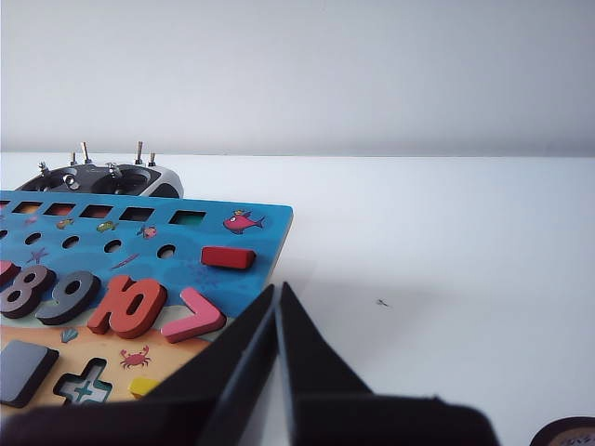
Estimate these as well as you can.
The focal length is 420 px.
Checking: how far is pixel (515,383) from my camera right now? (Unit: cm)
About 22.5 cm.

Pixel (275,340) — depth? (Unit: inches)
About 4.7 in.

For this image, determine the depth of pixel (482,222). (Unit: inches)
About 14.6 in.

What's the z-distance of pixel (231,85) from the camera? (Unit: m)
About 0.570 m.

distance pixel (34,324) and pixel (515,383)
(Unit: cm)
About 28.3 cm.

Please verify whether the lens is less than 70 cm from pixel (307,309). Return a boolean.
True

